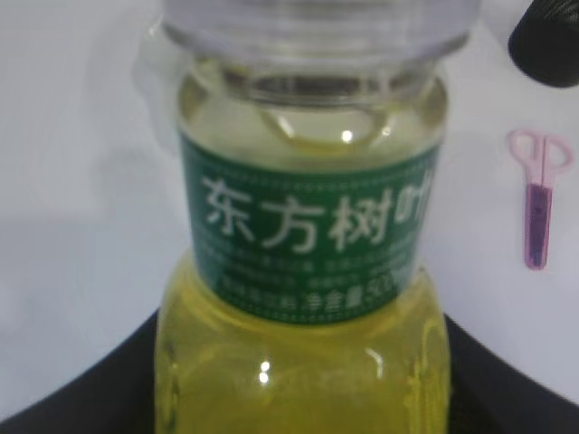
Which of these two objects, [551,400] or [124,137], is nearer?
[551,400]

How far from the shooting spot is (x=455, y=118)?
382 millimetres

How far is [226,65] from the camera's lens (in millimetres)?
352

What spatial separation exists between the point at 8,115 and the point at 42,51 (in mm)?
67

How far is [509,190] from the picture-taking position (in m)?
0.353

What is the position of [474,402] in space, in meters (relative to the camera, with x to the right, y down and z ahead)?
(0.029, 0.032, 0.072)

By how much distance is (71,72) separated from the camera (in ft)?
1.207

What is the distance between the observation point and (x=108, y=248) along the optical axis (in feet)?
0.996

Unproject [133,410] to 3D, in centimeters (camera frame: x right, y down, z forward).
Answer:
(-2.5, 3.3, 7.1)

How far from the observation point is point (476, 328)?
0.300 metres

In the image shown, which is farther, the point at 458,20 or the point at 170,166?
the point at 458,20

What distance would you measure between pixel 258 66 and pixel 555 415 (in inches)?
12.85

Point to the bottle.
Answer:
[308, 297]

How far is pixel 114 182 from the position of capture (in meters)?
0.326

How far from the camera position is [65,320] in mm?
280

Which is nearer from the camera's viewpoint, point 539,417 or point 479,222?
point 539,417

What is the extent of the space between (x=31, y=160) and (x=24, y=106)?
52mm

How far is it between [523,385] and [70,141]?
1.125ft
